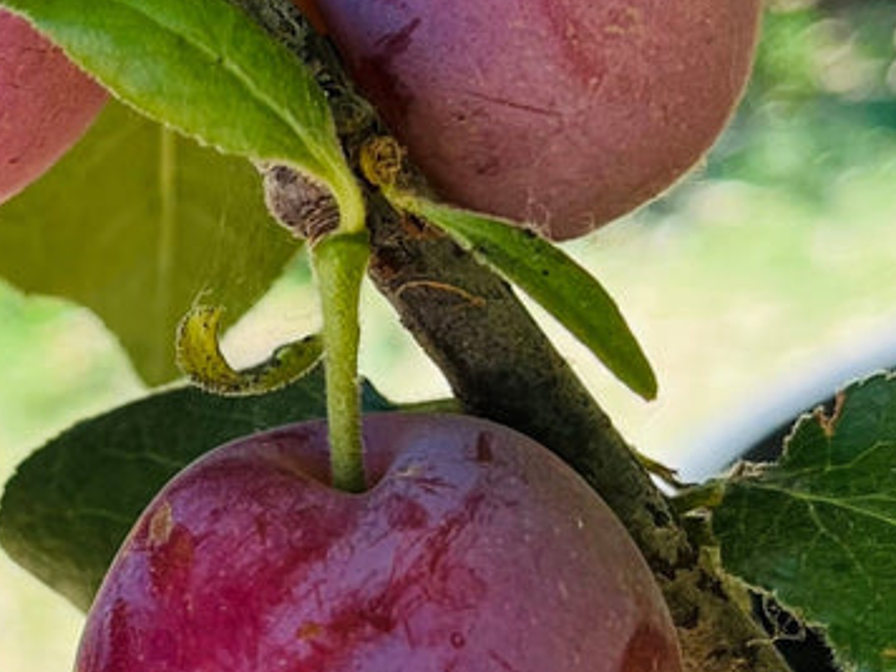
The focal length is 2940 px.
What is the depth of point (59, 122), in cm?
23.9
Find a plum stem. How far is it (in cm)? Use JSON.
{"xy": [343, 351], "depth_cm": 21.7}
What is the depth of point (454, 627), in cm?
21.3
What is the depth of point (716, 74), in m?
0.234
